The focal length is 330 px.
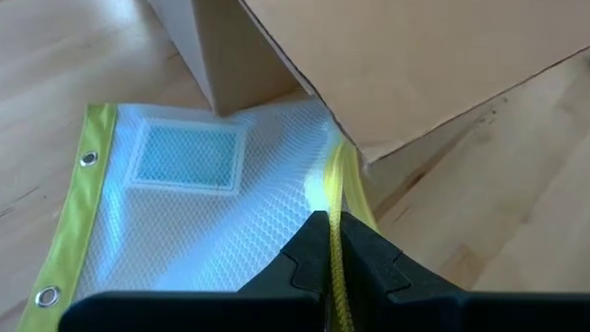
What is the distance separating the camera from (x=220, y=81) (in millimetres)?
273

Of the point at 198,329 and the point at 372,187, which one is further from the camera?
the point at 372,187

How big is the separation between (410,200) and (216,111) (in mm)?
200

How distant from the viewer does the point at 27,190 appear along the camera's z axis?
0.268m

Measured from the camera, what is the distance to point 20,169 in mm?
276

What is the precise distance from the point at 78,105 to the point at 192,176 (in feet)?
0.450

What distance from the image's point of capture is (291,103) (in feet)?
1.053

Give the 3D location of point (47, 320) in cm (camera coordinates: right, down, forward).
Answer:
(-17.5, 11.0, 22.8)

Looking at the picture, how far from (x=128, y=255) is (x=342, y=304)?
8.57 inches

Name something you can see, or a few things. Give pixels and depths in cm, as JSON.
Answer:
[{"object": "yellow-edged sleeve", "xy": [191, 202], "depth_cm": 27.2}]

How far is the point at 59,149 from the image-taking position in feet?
0.943

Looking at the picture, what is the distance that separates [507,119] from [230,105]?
11.86 inches

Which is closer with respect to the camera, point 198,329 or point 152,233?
point 198,329

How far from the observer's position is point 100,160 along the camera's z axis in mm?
284

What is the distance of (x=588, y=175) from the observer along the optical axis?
0.334 metres

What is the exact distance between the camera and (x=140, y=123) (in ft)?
0.993

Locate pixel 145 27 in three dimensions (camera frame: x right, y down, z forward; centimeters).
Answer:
(-16.6, -15.4, 36.2)
